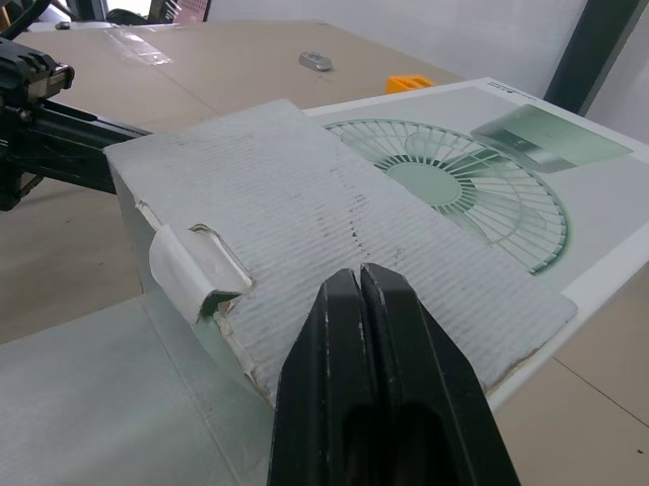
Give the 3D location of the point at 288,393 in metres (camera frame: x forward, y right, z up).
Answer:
(0.064, -0.006, -0.024)

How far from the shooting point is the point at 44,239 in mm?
225

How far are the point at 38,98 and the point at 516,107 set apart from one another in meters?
0.24

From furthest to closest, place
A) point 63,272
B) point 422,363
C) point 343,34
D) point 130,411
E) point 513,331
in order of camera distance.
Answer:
point 343,34, point 63,272, point 130,411, point 513,331, point 422,363

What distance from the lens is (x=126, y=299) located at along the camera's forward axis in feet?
0.65

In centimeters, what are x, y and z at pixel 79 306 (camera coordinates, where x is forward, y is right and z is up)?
(19.3, -12.1, -2.9)

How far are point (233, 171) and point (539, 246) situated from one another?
110mm

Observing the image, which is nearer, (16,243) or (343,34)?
(16,243)

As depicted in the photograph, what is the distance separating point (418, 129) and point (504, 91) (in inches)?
4.08

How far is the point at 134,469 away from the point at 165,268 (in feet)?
0.28

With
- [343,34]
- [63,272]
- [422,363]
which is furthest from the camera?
[343,34]

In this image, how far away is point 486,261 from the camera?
0.12 metres

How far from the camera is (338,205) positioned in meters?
0.13

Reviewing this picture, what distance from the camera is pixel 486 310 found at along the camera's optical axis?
10.8 cm

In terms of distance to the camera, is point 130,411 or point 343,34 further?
point 343,34

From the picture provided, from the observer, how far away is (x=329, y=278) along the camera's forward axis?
9.8cm

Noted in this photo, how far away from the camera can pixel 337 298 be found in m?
0.08

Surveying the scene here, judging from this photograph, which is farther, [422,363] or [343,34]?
[343,34]

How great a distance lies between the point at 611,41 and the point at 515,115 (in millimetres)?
460

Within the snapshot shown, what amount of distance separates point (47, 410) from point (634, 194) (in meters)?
0.26

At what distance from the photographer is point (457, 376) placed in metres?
0.06

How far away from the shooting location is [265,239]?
0.12m

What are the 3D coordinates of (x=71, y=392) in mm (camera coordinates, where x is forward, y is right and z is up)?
(160, -104, -59)
